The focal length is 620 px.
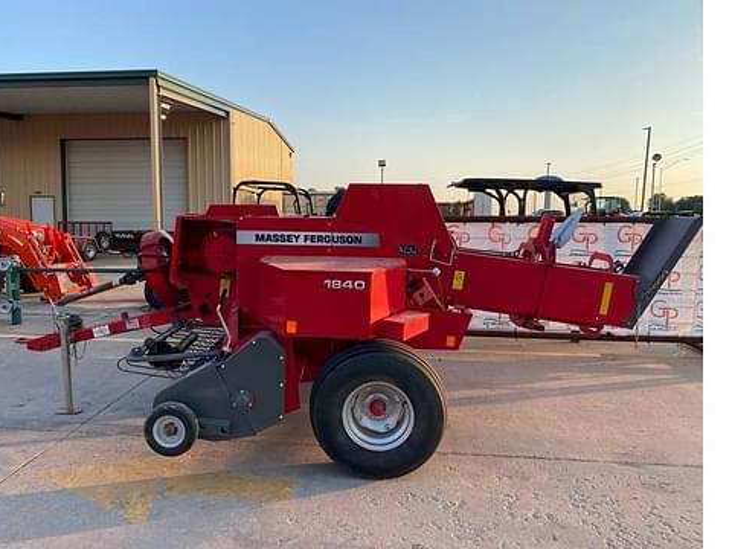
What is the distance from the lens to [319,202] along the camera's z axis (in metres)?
26.7

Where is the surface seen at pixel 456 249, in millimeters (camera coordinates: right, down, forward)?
(673, -187, 4666)

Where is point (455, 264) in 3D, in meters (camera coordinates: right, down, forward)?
(0.66, -0.07, 4.66)

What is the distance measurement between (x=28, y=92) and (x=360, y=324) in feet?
55.7

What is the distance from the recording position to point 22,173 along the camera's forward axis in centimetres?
2179

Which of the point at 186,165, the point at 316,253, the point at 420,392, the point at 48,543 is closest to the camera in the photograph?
the point at 48,543

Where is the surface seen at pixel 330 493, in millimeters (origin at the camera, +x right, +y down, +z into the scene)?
(-218, 1329, 3771)

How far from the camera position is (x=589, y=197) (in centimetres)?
796

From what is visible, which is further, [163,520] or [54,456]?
[54,456]

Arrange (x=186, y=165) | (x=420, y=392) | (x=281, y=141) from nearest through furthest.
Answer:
(x=420, y=392) < (x=186, y=165) < (x=281, y=141)

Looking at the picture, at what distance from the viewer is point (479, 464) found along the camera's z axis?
14.0 feet

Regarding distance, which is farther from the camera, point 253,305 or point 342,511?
point 253,305

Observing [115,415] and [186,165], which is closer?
[115,415]

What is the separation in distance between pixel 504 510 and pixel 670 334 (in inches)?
204

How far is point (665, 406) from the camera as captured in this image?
5606 millimetres

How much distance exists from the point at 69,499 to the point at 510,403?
3648 millimetres

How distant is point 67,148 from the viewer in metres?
21.8

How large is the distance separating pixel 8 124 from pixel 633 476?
23.6 meters

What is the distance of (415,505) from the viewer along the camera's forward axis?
3648 millimetres

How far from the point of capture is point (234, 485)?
152 inches

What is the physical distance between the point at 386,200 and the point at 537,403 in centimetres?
245

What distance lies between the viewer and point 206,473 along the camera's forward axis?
4010 mm

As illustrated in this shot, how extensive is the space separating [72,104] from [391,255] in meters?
18.2
